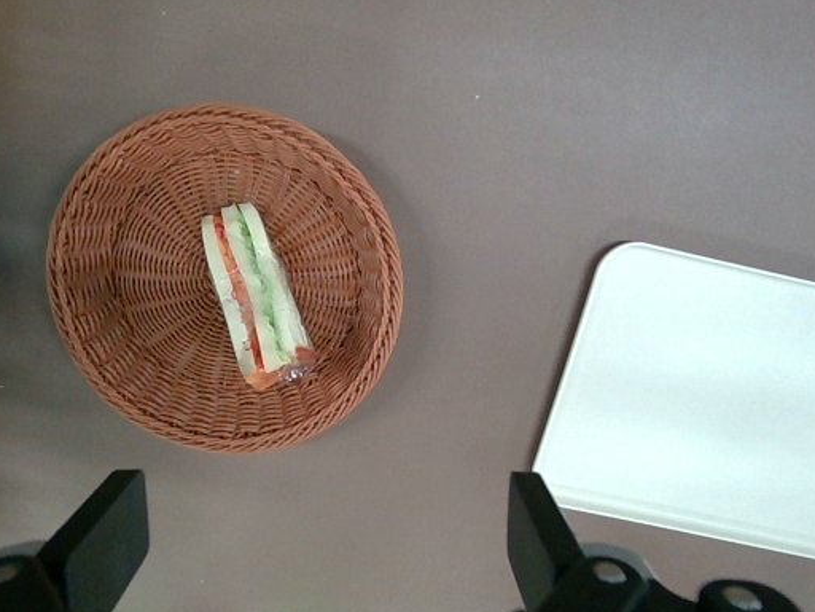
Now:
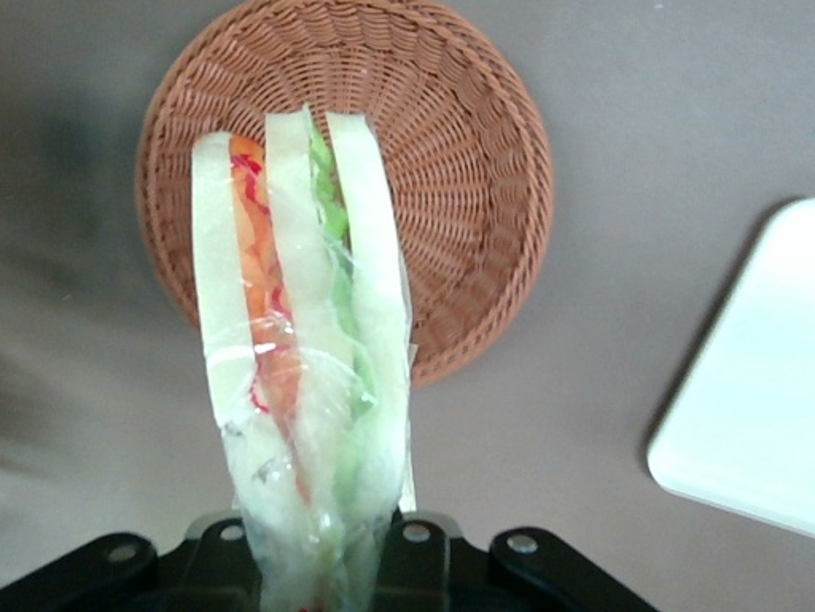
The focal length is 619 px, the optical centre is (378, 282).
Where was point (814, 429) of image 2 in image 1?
[670, 438]
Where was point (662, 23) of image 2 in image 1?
[482, 110]
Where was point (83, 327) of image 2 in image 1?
[17, 413]
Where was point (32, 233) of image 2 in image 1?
out of view
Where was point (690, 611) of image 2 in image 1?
out of view
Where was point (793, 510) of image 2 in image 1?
[667, 512]
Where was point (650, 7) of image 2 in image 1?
[470, 98]
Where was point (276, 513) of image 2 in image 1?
moved
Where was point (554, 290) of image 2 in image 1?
[428, 340]
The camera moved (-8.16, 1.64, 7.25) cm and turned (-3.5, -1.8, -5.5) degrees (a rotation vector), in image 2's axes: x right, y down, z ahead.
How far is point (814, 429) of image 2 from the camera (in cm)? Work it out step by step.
Same point in image 1: (670, 438)
Lens distortion: small
With the camera's turn undone = (670, 438) rotated by (3.5, 1.8, 5.5) degrees = (675, 428)
Disparity in x = 675 − 814 = -139 px
Pixels from centre = 675 − 378 = 297 px
Depth = (focal length × move right − pixels from centre × move ahead) ÷ disparity = (619 × (-8.16) − 297 × 7.25) ÷ (-139) = (-5051.04 − 2153.25) ÷ (-139) = -7204.29 ÷ (-139) = 51.8 cm
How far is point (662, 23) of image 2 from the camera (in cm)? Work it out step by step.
Same point in image 1: (482, 110)
Lens distortion: small
With the camera's turn undone = (482, 110) rotated by (3.5, 1.8, 5.5) degrees = (523, 79)
Disparity in x = 523 − 662 = -139 px
Pixels from centre = 523 − 378 = 145 px
Depth = (focal length × move right − pixels from centre × move ahead) ÷ disparity = (619 × (-8.16) − 145 × 7.25) ÷ (-139) = (-5051.04 − 1051.25) ÷ (-139) = -6102.29 ÷ (-139) = 43.9 cm
